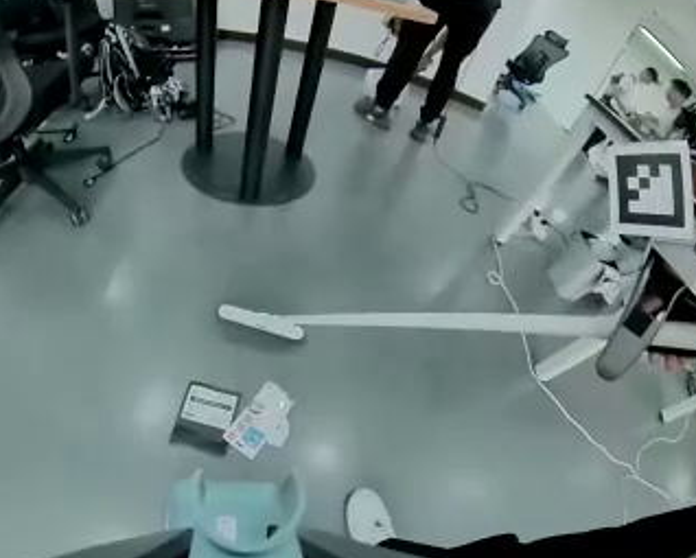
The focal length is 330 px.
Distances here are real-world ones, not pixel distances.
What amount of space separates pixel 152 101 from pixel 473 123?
8.853 ft

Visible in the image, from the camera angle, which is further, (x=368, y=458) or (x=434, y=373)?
(x=434, y=373)

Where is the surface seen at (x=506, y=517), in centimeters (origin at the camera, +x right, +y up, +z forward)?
(54.4, -68.1, 86.6)

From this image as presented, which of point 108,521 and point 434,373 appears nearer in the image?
point 108,521

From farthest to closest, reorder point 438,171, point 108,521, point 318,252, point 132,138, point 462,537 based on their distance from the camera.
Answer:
point 438,171 → point 132,138 → point 318,252 → point 462,537 → point 108,521

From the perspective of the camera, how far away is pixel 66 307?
785 mm

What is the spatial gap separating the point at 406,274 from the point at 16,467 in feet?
4.770

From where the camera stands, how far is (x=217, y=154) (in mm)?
1529

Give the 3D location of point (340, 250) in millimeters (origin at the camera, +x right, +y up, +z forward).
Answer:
(-28, 111, 1336)

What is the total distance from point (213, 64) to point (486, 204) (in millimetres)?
1621

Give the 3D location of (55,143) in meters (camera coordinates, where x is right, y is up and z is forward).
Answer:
(-1.398, 0.820, 1.292)

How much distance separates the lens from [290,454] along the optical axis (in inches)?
29.77

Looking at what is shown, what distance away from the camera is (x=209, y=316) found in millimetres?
941

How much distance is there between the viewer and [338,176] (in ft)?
5.621

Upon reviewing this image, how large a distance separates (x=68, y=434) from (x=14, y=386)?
0.245 meters

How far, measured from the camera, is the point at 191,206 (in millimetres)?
1247

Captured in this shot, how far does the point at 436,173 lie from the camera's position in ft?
6.940

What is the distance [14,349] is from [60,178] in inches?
35.96

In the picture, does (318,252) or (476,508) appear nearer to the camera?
(476,508)

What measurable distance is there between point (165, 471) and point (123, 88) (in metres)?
2.011

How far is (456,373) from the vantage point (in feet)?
3.747

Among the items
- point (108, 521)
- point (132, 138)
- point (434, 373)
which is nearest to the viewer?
point (108, 521)

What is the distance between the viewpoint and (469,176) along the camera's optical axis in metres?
2.273
